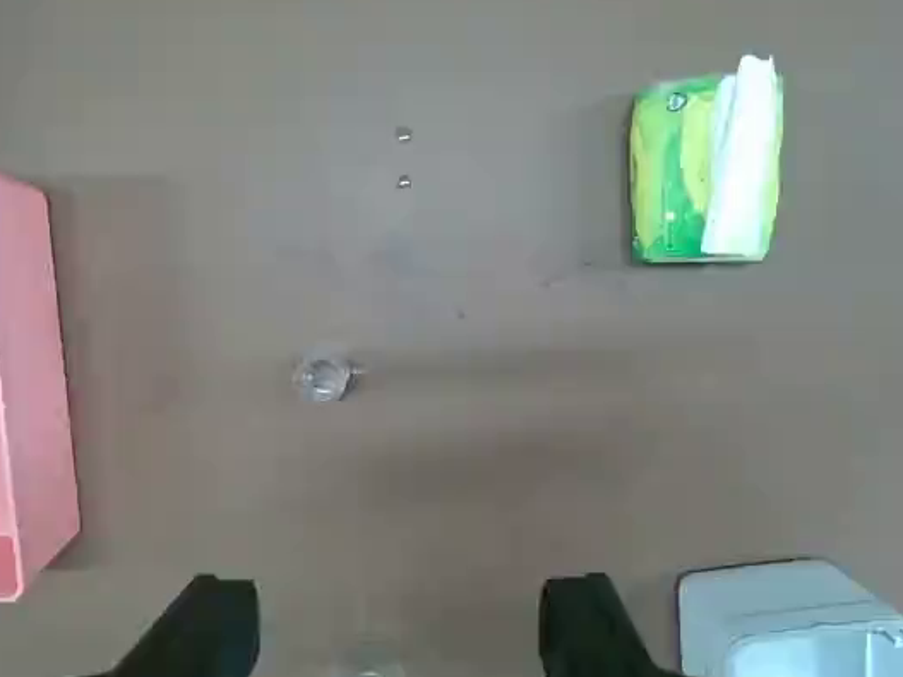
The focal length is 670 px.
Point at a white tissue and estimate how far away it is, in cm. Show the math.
Position in the image: (746, 100)
Edge pixels: (733, 254), (749, 56)
Size in the image = sqrt((749 - 733)^2 + (254 - 56)^2) = 199 px
Physical size: about 13.2 cm
Distance from the camera = focal length * physical size / size in the image = 670 * 13.2 / 199 = 44.4 cm
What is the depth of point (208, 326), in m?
0.558
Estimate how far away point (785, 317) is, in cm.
56.3
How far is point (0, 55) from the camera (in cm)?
52.0
